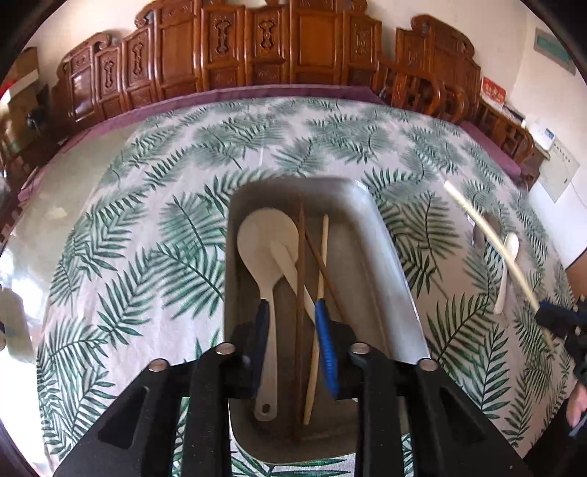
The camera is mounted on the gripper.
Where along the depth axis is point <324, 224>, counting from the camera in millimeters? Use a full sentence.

Looking through the camera, point <324, 224> is about 223 millimetres away.

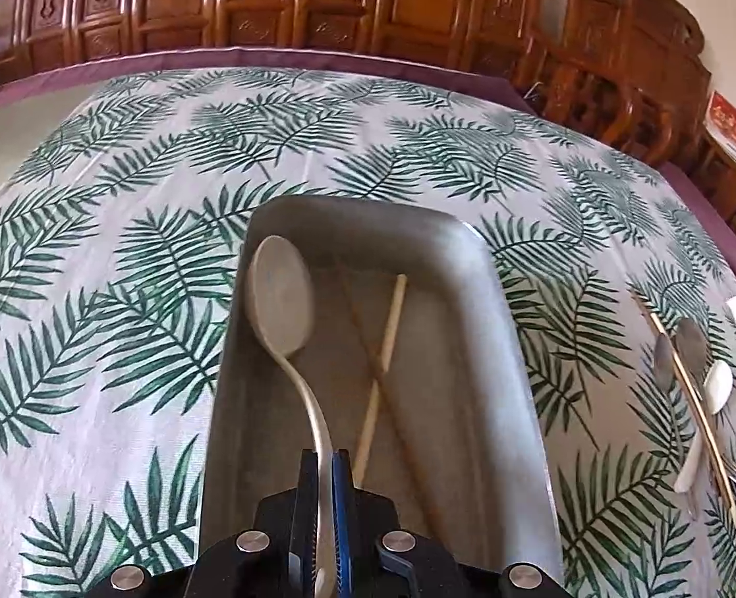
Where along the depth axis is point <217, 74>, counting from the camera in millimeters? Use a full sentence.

Looking through the camera, point <217, 74> is about 463 millimetres away.

